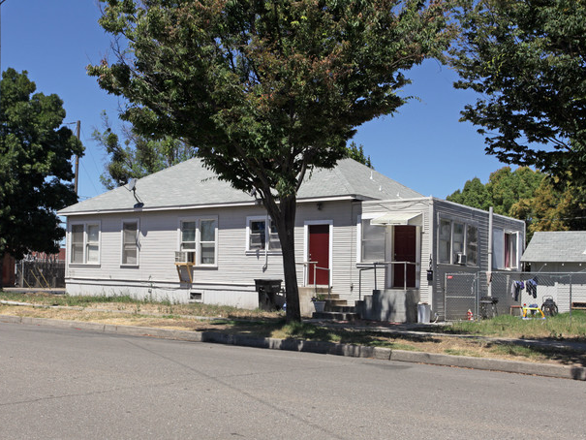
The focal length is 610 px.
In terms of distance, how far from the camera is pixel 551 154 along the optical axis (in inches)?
441

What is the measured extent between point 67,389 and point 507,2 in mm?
9126

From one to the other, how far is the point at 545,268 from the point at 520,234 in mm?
3648

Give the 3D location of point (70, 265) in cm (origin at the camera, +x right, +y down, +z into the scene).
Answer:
(-977, 198, 2679)

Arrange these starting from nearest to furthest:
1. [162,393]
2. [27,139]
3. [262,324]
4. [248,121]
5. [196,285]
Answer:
[162,393] < [248,121] < [262,324] < [196,285] < [27,139]

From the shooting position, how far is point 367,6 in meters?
12.2

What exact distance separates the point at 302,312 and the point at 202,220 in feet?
19.1

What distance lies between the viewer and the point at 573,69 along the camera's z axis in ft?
32.2

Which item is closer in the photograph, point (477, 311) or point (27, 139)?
point (477, 311)

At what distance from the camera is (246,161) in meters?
13.4

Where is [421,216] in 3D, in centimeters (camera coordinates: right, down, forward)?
(392, -10, 1858)

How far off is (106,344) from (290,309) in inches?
169

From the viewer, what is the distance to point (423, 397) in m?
7.53

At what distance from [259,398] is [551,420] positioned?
3210 mm

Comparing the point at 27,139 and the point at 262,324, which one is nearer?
the point at 262,324

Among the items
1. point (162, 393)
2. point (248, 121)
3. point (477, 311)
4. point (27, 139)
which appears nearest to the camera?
point (162, 393)

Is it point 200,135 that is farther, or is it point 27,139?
point 27,139

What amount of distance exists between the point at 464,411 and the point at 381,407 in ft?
3.07

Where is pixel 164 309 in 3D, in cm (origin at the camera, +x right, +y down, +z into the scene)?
(-400, 278, 1897)

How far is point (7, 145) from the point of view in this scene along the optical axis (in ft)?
87.0

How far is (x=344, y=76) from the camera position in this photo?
1223 centimetres

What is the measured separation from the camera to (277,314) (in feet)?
60.6

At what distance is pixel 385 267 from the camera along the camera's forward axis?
18.9 meters
